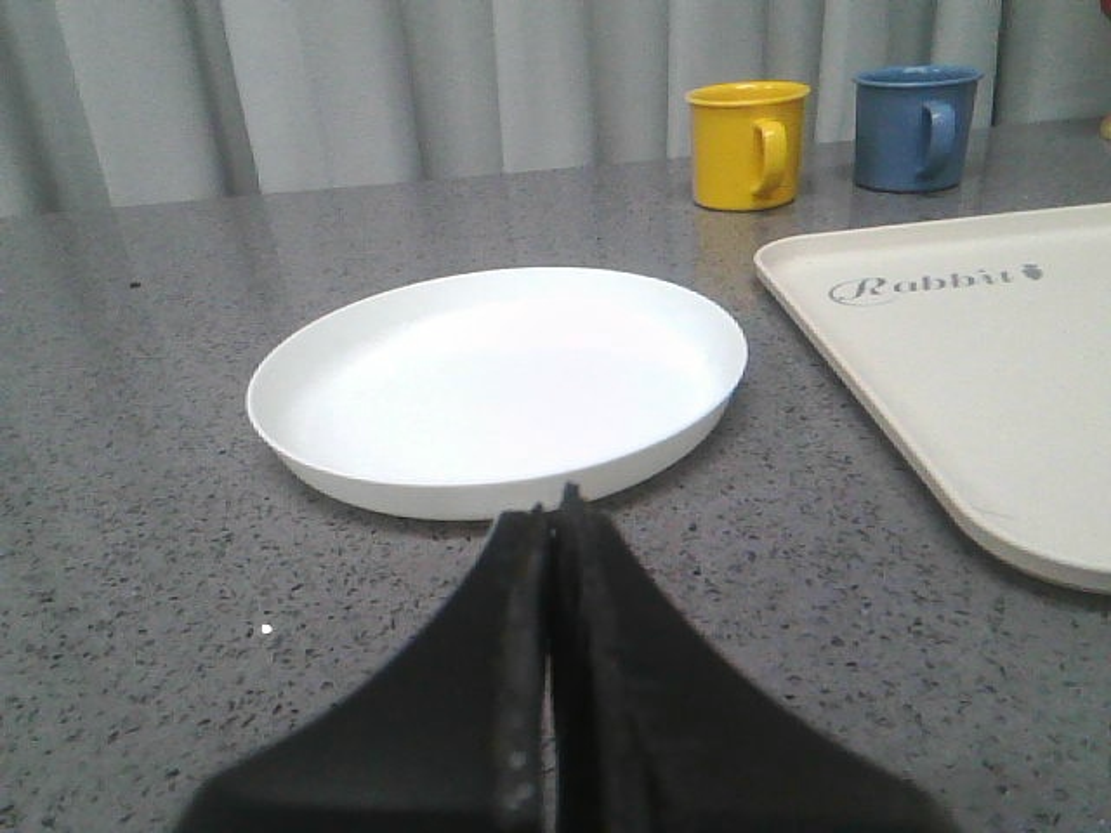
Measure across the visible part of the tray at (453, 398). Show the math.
True span ~ 17.1 cm
Opposite edges: (261, 436), (745, 345)
Span in pixels = sqrt((745 - 261)**2 + (436 - 345)**2) = 492 px
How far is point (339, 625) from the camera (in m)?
0.220
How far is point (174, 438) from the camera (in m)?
0.323
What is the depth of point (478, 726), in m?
0.064
